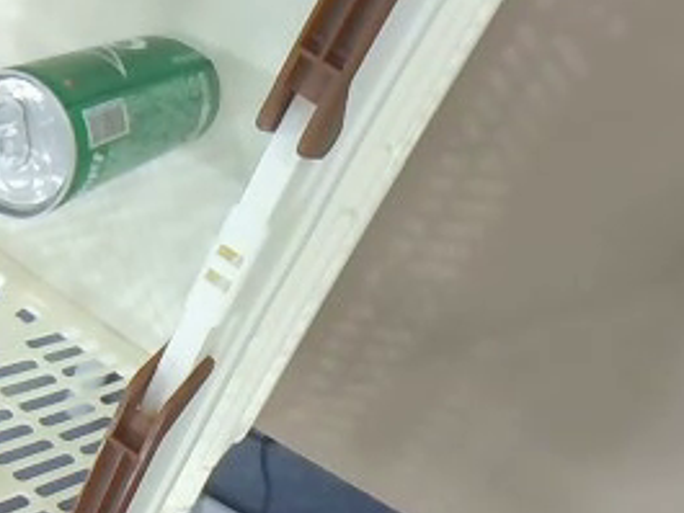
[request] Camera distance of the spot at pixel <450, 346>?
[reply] Maybe 42.5 centimetres.
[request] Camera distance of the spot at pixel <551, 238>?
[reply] Maybe 39.4 centimetres.
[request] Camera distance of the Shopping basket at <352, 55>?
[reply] Maybe 18.9 centimetres.
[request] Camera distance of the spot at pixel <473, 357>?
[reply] Maybe 42.3 centimetres.
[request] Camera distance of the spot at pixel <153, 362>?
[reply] Maybe 23.8 centimetres.
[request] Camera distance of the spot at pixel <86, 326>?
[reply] Maybe 47.2 centimetres.
